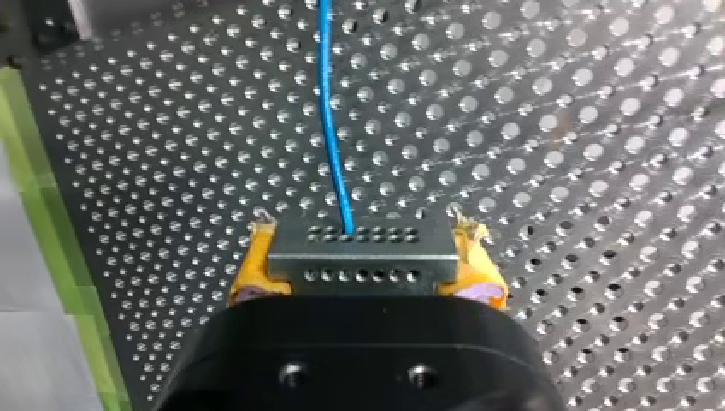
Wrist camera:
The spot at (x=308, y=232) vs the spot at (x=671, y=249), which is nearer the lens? the spot at (x=308, y=232)
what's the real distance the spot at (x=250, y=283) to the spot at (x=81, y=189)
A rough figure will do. about 38 centimetres
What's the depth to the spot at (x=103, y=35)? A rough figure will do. about 38 centimetres
